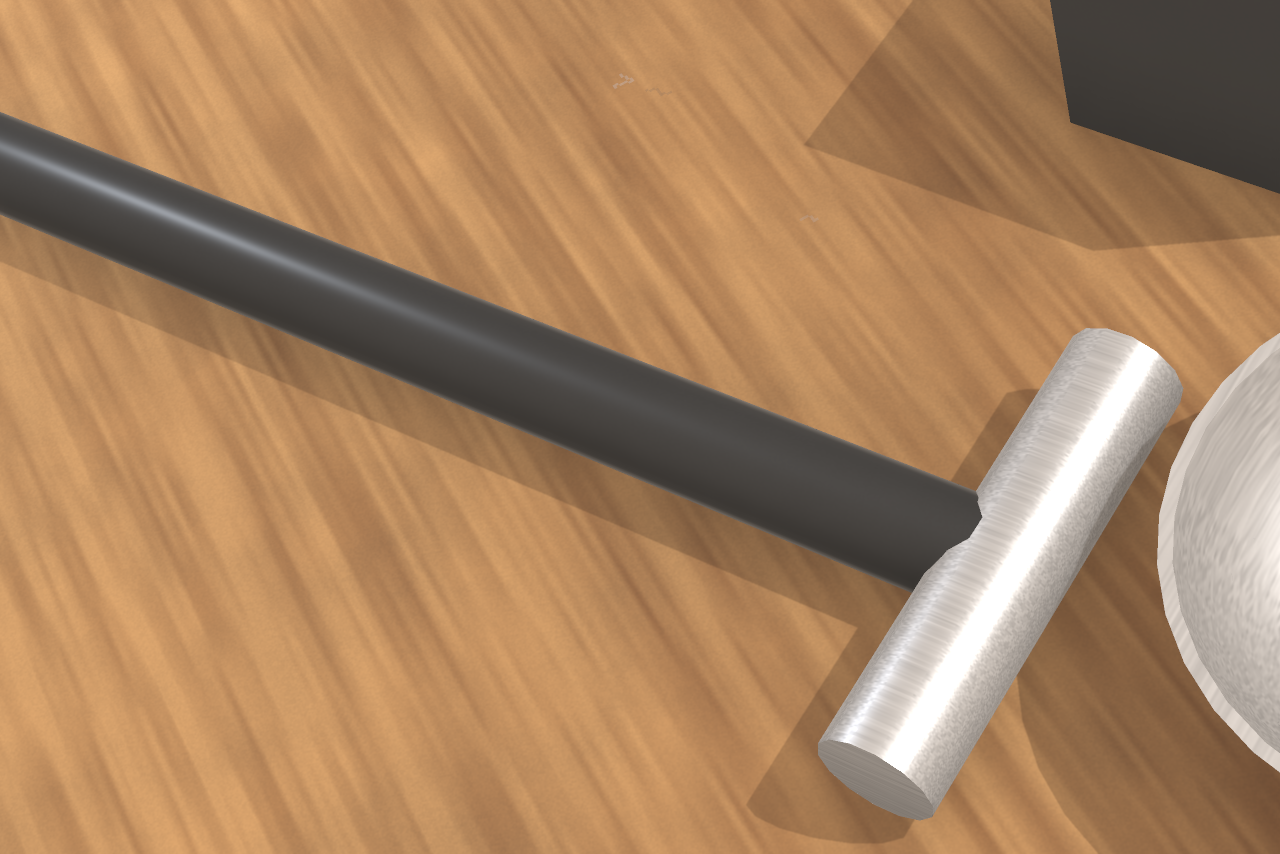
So is the hammer @ [686, 442] further from the camera than 240 mm, would you say? Return a boolean.
true
Could you estimate how far pixel [893, 732] is from the camera?
approximately 525 mm
Given 1000 mm, is pixel [1165, 407] nearer the camera than that? Return a boolean.
true
400 mm: is pixel [273, 307] farther than that from the camera? Return a boolean.
true
How far is pixel [362, 288] from where the picture was taken?
approximately 626 mm
I want to know how far the hammer @ [686, 442] is from pixel [701, 499].
approximately 13 mm
